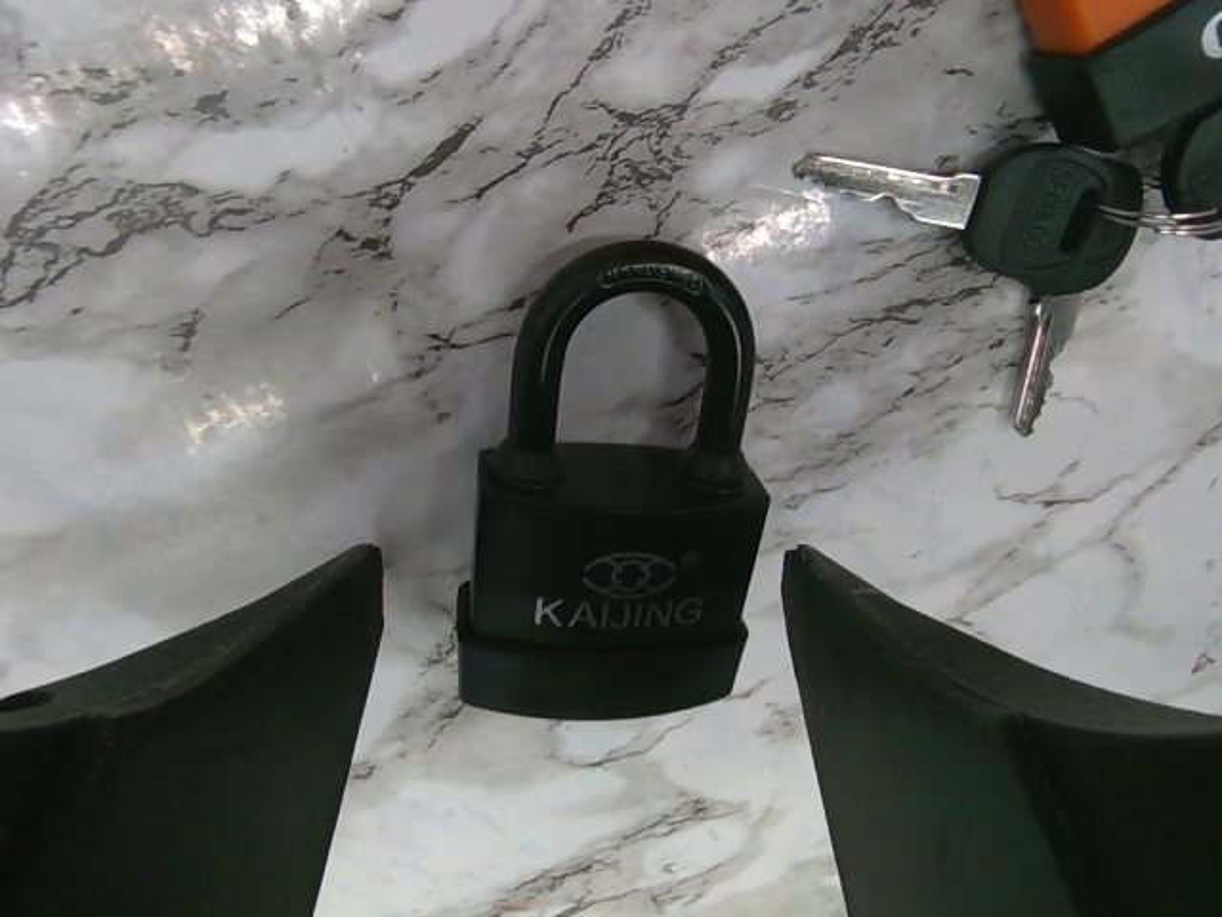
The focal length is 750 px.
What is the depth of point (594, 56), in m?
0.11
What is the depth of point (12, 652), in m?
0.15
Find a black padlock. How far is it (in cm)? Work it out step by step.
Position in the image: (600, 602)
Opposite edges: (587, 719), (660, 243)
Size in pixels = √((660 − 587)² + (719 − 243)²) = 482 px
Real size ≈ 8.8 cm
Distance from the camera = focal length × real size ÷ size in pixels = 750 × 8.8 ÷ 482 = 13.7 cm
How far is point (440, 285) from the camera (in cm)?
12.6
